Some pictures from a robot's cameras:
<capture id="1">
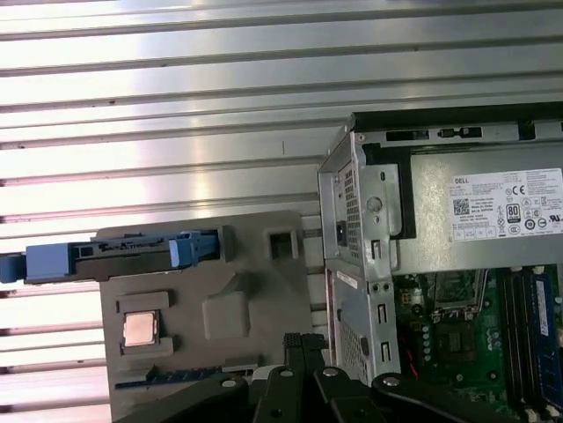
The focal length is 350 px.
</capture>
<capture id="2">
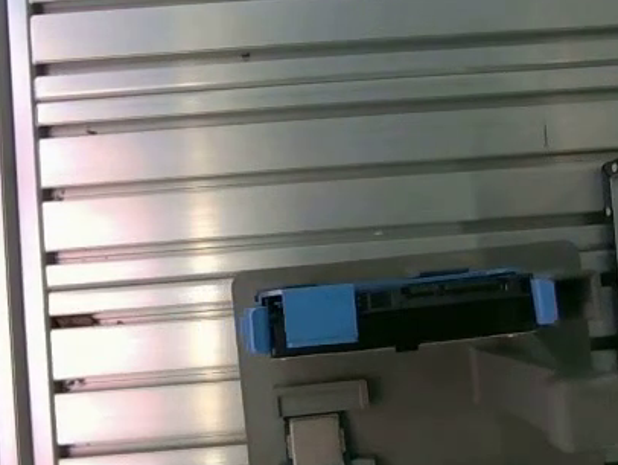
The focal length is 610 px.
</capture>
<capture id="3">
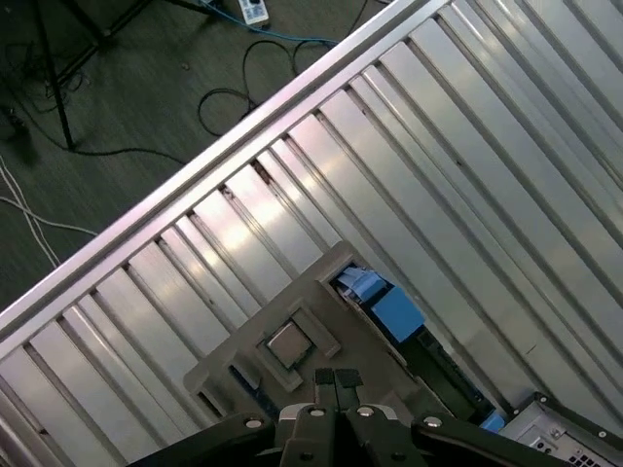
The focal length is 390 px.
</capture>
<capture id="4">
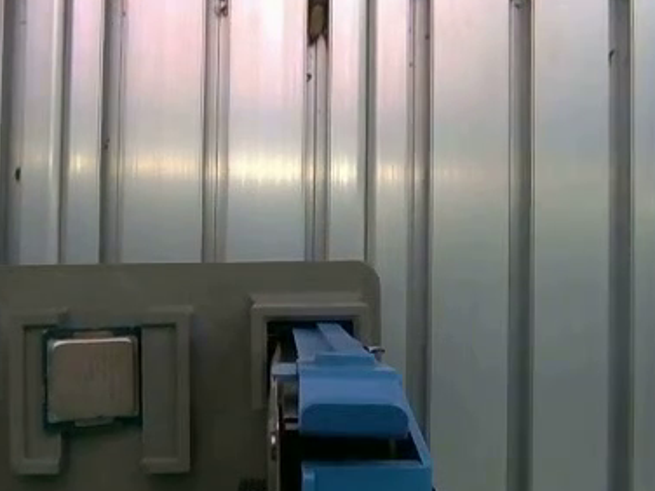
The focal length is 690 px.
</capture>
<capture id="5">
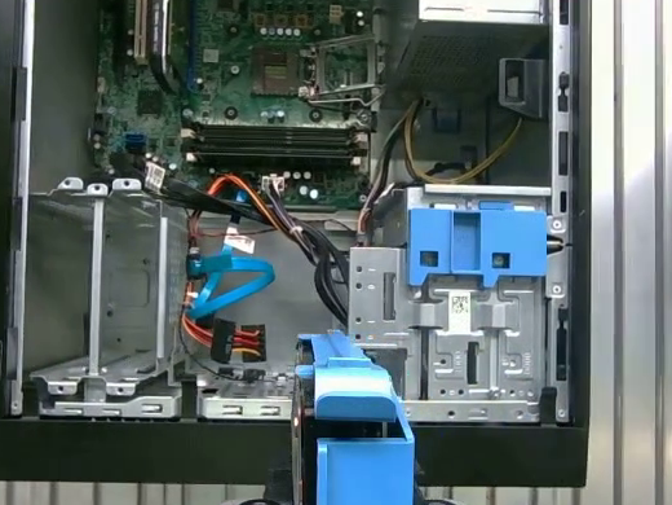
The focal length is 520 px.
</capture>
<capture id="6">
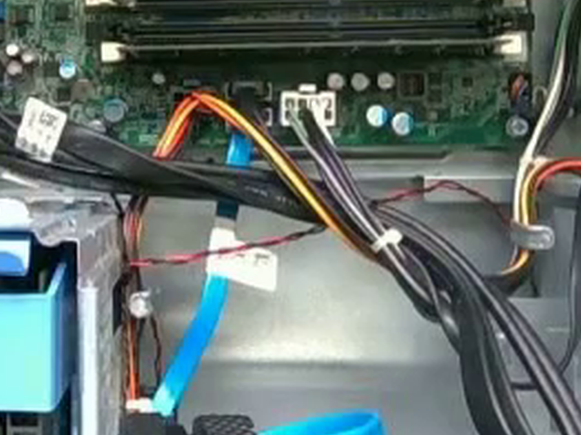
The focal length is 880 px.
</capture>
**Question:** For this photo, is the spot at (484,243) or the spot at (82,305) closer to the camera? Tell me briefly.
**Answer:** The spot at (82,305) is closer to the camera.

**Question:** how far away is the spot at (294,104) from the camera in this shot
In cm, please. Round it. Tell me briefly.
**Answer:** Its depth is about 31 centimeters.

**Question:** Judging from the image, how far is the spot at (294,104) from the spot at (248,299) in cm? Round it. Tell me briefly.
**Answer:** approx 9 centimeters

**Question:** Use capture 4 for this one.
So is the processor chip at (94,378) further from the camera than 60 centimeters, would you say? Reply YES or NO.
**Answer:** NO

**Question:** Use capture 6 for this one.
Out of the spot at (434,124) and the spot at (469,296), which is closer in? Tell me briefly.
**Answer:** That would be the spot at (469,296).

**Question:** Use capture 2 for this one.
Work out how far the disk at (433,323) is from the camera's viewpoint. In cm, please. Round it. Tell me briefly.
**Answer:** The disk at (433,323) sits about 22 centimeters away.

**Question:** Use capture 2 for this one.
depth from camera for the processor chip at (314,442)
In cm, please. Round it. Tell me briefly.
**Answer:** Close to 35 centimeters.

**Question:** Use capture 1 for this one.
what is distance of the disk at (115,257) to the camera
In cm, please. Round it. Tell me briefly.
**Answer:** I'd say 22 centimeters.

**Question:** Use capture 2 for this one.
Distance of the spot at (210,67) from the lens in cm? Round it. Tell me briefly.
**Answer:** The camera is 39 centimeters from the spot at (210,67).

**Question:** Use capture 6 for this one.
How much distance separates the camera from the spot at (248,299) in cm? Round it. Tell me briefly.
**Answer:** The depth is 36 centimeters.

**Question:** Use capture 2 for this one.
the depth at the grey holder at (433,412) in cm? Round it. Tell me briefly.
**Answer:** I'd say 36 centimeters.

